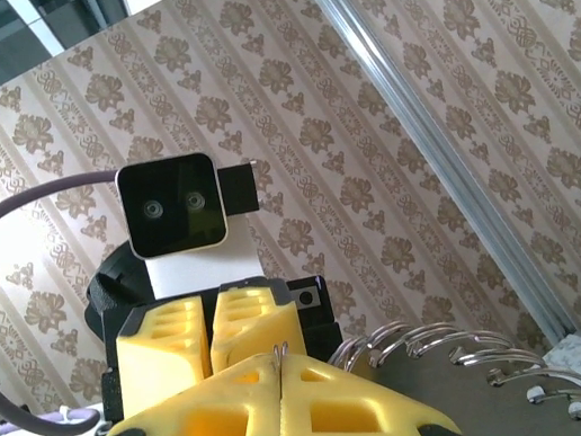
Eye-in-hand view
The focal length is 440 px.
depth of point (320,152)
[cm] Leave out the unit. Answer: 83.3
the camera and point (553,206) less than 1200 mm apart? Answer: yes
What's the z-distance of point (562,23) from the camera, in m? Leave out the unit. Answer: 0.526
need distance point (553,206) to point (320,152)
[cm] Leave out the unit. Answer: 39.8
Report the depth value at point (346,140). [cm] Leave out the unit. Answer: 84.4
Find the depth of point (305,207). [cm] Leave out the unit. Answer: 81.8
